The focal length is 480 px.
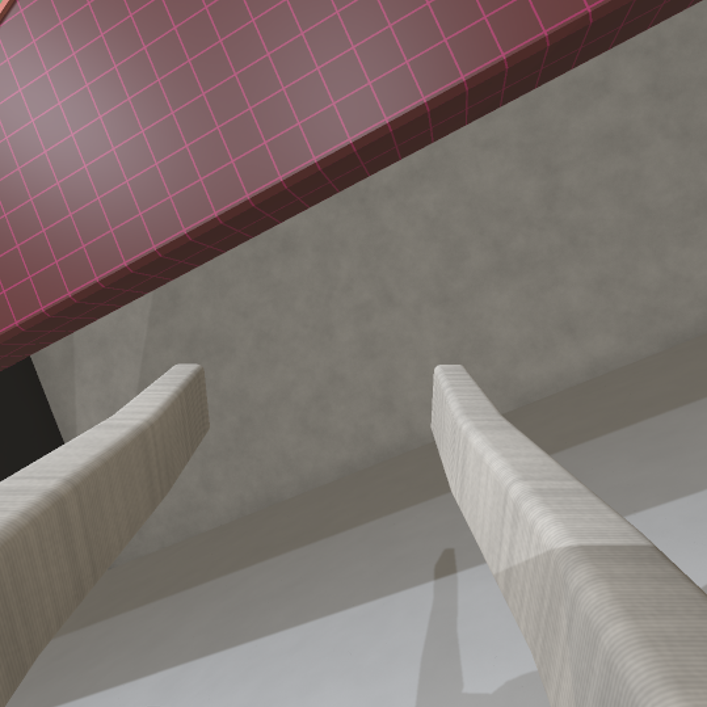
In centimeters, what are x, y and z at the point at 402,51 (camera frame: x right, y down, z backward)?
(1.5, -9.1, -14.4)

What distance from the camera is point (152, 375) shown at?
3.730 ft

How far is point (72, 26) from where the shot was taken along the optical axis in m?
0.17

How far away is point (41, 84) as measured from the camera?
17.2cm

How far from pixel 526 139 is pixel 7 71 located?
0.95 m

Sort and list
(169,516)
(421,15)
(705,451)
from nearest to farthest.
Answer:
1. (421,15)
2. (705,451)
3. (169,516)

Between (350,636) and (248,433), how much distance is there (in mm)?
754

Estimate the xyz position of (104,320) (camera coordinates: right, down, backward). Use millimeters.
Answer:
(-595, -78, -1160)

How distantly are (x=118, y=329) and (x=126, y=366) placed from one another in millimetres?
89

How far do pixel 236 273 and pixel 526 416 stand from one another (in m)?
0.68

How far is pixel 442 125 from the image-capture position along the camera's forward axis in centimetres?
15.9

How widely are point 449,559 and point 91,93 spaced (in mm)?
418

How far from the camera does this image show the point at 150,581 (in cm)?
86.0

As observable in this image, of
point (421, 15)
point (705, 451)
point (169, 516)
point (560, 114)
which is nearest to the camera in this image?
point (421, 15)

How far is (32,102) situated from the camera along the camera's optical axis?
173 millimetres

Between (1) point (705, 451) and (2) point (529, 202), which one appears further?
(2) point (529, 202)

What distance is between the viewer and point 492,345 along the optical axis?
3.182ft

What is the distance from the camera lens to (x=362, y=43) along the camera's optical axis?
0.482 ft

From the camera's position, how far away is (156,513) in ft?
3.76

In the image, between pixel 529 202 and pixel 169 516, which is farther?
pixel 169 516

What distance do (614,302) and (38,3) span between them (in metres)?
0.96

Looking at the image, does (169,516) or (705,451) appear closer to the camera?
(705,451)

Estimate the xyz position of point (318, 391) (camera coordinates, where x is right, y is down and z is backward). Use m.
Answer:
(-0.077, 0.082, -1.052)
